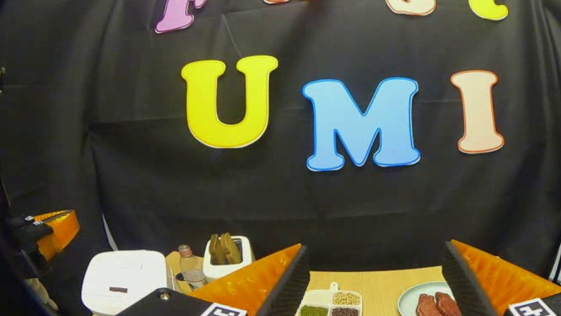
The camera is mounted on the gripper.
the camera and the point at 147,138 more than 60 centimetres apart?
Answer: yep
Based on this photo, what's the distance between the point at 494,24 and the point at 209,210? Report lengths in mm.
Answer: 1295 millimetres
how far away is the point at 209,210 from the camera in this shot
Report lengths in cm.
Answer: 91.1 centimetres
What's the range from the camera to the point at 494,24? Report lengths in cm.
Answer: 66.4 centimetres
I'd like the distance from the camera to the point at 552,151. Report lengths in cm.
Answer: 61.4 centimetres
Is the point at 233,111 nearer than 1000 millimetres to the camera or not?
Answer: yep
